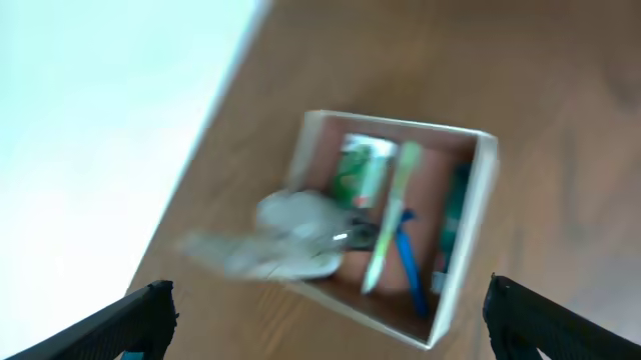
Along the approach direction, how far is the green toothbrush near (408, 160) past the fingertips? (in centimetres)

Along where the gripper points, the separation between its tips and the green toothbrush near (408, 160) is 30 centimetres.

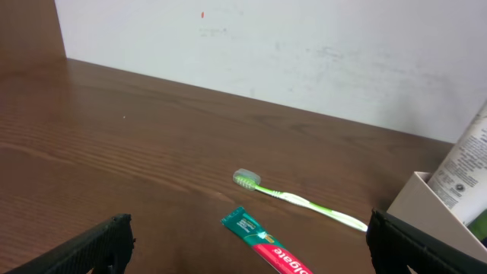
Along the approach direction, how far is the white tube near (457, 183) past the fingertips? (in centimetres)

Along where the gripper points, the separation between its tips and the white tube near (457, 183) is 13 centimetres.

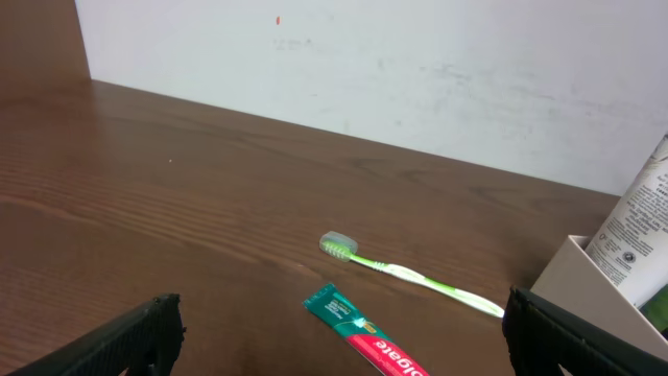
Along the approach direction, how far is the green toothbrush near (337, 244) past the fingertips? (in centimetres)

Along where the gripper points, the separation between its tips and the green toothbrush near (337, 244) is 22 centimetres.

